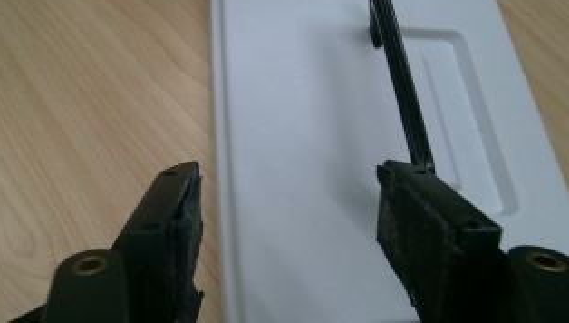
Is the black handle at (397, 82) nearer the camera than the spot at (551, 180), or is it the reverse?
the black handle at (397, 82)
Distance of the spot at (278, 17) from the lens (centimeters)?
around 21 centimeters
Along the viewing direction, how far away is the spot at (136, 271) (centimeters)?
around 7 centimeters
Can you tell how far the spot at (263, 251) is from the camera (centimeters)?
around 16 centimeters
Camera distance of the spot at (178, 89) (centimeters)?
around 21 centimeters
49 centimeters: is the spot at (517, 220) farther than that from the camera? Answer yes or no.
no
